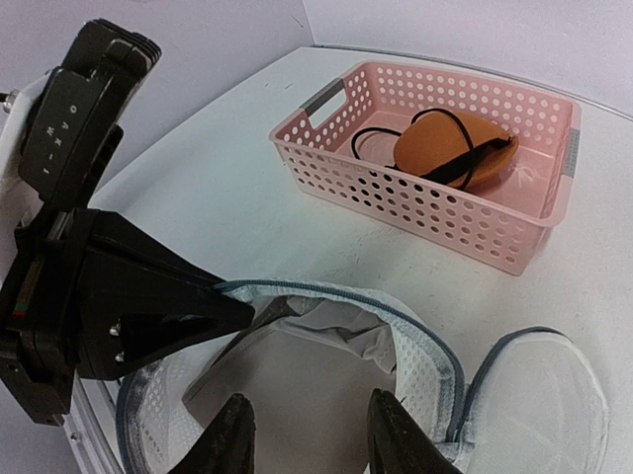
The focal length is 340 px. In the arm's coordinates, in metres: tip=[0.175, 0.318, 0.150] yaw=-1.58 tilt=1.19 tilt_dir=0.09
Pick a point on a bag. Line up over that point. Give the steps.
Bag: at (427, 363)
Spot straight below the gripper: (370, 451)
Error right in the image ~ 0.042 m
Error up in the image ~ 0.029 m
Image right, in the arm's axes = (cos(yaw), sin(yaw)) = (cos(-1.58), sin(-1.58)) = (-0.009, -1.000)
Image up, in the arm's axes = (-sin(yaw), cos(yaw)) = (1.000, -0.009)
Move = error right * image right + error up * image up = 0.042 * (-0.009, -1.000) + 0.029 * (1.000, -0.009) = (0.029, -0.042) m
Goal = tip + move = (0.175, 0.318) + (0.029, -0.042) = (0.204, 0.276) m
Distance to move = sqrt(0.029**2 + (-0.042)**2) = 0.051 m
Lined up to begin with (within 0.02 m)? 0.051 >= 0.02, so no
